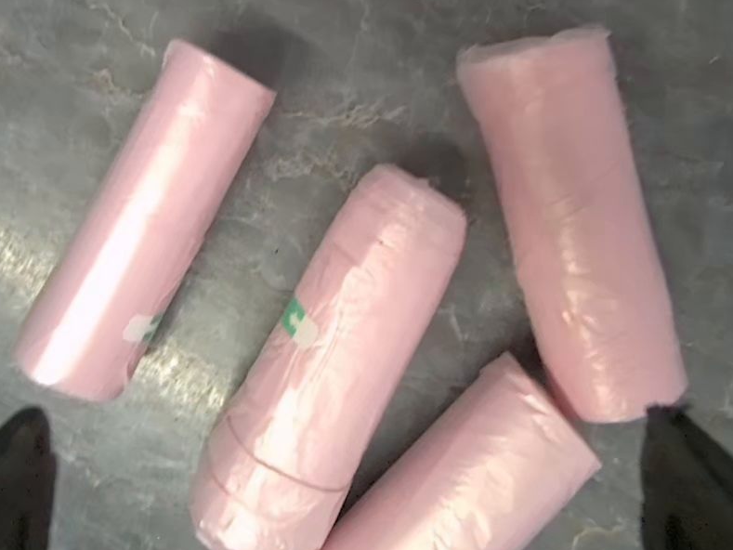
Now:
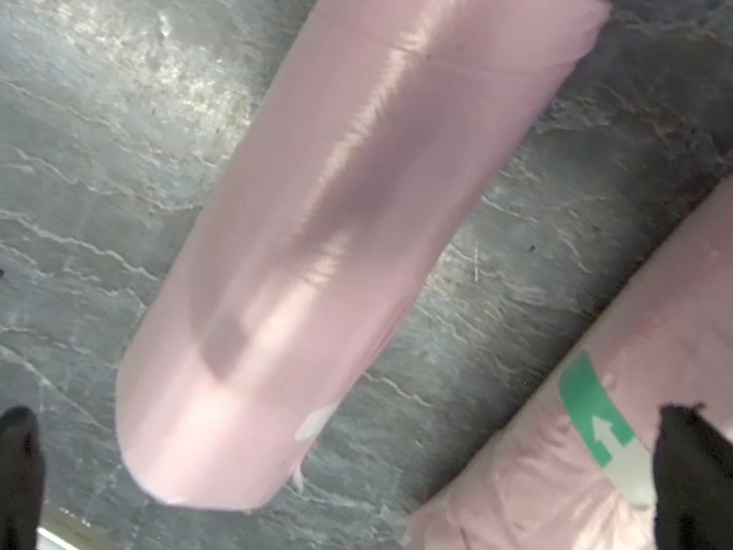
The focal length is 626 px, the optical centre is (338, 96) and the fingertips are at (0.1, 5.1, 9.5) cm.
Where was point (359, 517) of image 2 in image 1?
[177, 475]
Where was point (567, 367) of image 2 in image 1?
[287, 307]
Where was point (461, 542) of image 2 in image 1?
[226, 424]
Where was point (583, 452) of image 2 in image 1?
[284, 335]
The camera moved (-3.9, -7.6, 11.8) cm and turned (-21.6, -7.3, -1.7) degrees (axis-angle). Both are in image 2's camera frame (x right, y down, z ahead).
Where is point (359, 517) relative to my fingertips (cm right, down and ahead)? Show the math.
Match in image 1: (177, 475)
Lens distortion: small
Corrected for the turn = (177, 475) rotated by (21.6, 7.3, 1.7) degrees = (270, 194)
Shift in y = 194 − 517 = -323 px
Pixels from centre = 194 − 96 = 98 px
Depth = (focal length × move down − pixels from centre × move ahead) / shift = (626 × (-7.6) − 98 × 11.8) / (-323) = (-4757.6 − 1156.4) / (-323) = -5914 / (-323) = 18.3 cm
Right of the camera ≈ 0.6 cm
Down from the camera ≈ 11.5 cm
Offset = (right, down, depth) − fingertips = (0.6, 11.5, 18.3) − (0.1, 5.1, 9.5) = (0.5, 6.4, 8.8) cm
Between the fingers? no
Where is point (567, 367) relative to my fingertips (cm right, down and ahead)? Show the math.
Match in image 1: (287, 307)
Lens distortion: small
Corrected for the turn = (287, 307) rotated by (21.6, 7.3, 1.7) degrees = (366, 63)
Shift in y = 63 − 367 = -304 px
Pixels from centre = 63 − 96 = -33 px
Depth = (focal length × move down − pixels from centre × move ahead) / shift = (626 × (-7.6) − (-33) × 11.8) / (-304) = (-4757.6 − (-389.4)) / (-304) = -4368.2 / (-304) = 14.4 cm
Right of the camera ≈ 5.3 cm
Down from the camera ≈ 5.8 cm
Offset = (right, down, depth) − fingertips = (5.3, 5.8, 14.4) − (0.1, 5.1, 9.5) = (5.2, 0.7, 4.9) cm
Between the fingers? no
